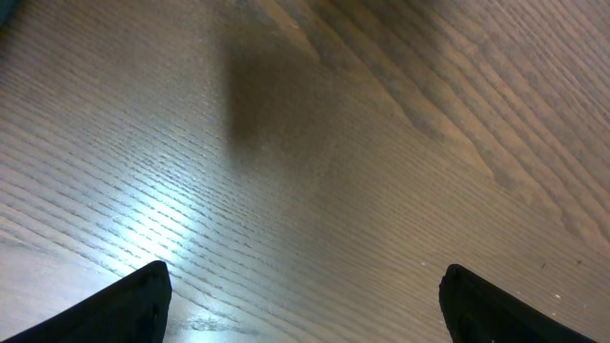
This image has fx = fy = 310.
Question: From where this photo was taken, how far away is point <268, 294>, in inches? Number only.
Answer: 8.6

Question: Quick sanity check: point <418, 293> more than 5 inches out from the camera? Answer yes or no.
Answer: yes

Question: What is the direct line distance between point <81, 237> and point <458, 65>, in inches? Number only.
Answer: 10.6

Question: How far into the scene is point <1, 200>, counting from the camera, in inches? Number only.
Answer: 6.8

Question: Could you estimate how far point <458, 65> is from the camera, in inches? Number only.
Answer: 8.4

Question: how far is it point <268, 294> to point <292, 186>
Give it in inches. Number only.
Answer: 3.2

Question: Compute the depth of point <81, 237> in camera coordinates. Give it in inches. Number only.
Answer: 7.3

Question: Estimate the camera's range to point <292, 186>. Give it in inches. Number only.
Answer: 8.1

